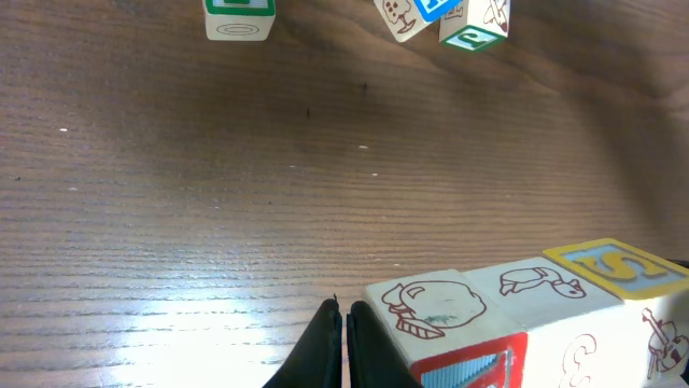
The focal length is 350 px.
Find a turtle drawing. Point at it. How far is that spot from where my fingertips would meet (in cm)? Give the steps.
Where the fingertips would meet: pixel (342, 318), depth ≈ 9.5 cm
Turtle drawing: pixel (436, 306), depth ≈ 8.4 cm
Ahead = object depth − fingertip depth = 8.4 − 9.5 = -1.1 cm
Right of the fingertips ≈ 2.3 cm
Down from the fingertips ≈ -0.7 cm
Total distance = √(ahead² + right² + down²) = √((-1.1)² + 2.3² + (-0.7)²) = 2.6 cm
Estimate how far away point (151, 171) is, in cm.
16.8
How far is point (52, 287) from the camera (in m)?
0.156
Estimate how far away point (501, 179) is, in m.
0.246
